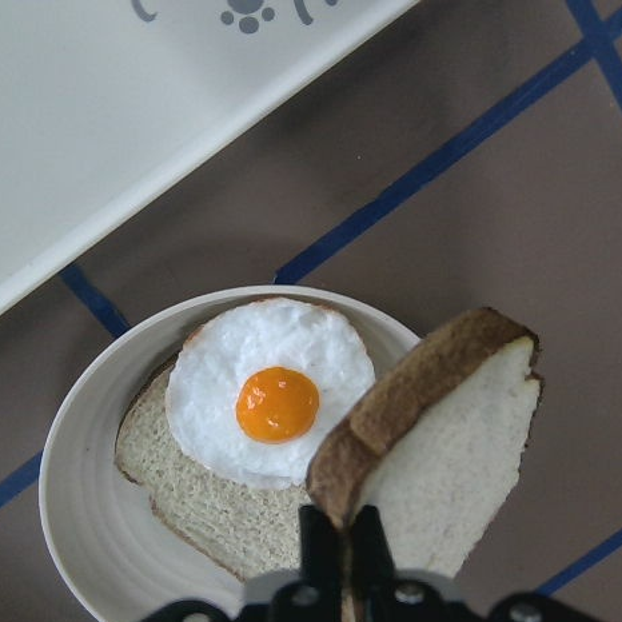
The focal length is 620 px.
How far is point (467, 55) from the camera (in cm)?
26.2
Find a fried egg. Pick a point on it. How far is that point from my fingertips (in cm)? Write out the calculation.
Where the fingertips would meet: at (338, 543), depth ≈ 16.0 cm
Fried egg: at (278, 402), depth ≈ 26.1 cm
Ahead = object depth − fingertip depth = 26.1 − 16.0 = 10.1 cm
Right of the fingertips ≈ -1.8 cm
Down from the fingertips ≈ -2.3 cm
Distance = √(ahead² + right² + down²) = √(10.1² + (-1.8)² + (-2.3)²) = 10.5 cm
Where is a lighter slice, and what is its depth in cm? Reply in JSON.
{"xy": [184, 467], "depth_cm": 27.9}
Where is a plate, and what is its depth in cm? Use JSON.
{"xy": [78, 495], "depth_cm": 28.0}
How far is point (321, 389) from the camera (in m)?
0.265
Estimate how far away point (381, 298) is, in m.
0.288
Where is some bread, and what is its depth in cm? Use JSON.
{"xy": [437, 442], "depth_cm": 16.3}
